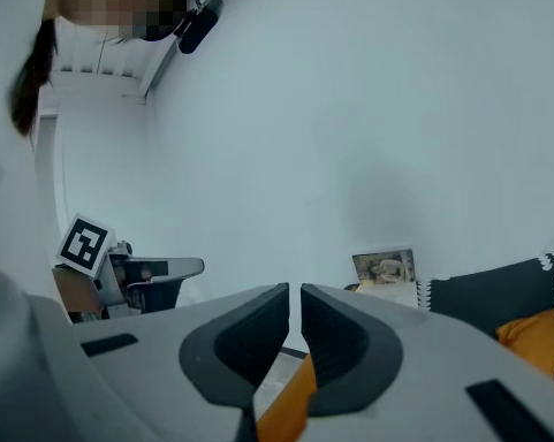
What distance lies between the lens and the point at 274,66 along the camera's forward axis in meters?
0.61

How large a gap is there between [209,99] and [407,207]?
120.8 centimetres

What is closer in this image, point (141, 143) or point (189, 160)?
point (189, 160)

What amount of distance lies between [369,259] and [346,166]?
13.60 inches

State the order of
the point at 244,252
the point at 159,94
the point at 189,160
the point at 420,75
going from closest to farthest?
the point at 420,75
the point at 244,252
the point at 189,160
the point at 159,94

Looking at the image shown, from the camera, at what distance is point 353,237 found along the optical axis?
2.006 feet

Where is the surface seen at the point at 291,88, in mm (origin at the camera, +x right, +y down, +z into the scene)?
(52, -546, 598)

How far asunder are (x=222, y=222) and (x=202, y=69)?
1073 mm

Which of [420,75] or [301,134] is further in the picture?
[301,134]

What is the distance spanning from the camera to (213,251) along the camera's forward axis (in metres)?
1.24

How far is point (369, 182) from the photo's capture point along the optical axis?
1.730 ft

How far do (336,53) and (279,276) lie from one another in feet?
3.40

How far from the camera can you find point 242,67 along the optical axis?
0.72 metres

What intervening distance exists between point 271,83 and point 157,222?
1.69 metres

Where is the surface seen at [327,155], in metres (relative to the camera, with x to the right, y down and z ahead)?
(0.184, -0.239, 0.592)

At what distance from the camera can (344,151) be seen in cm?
55.0

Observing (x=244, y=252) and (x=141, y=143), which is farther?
(x=141, y=143)

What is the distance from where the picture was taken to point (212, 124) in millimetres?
943

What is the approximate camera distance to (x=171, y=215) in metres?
1.60

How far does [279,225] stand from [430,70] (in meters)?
0.84

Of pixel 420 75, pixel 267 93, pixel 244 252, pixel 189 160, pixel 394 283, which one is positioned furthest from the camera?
pixel 189 160

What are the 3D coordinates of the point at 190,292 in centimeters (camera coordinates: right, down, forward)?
(-94.7, 79.0, 177.1)

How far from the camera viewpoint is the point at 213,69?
0.85 m
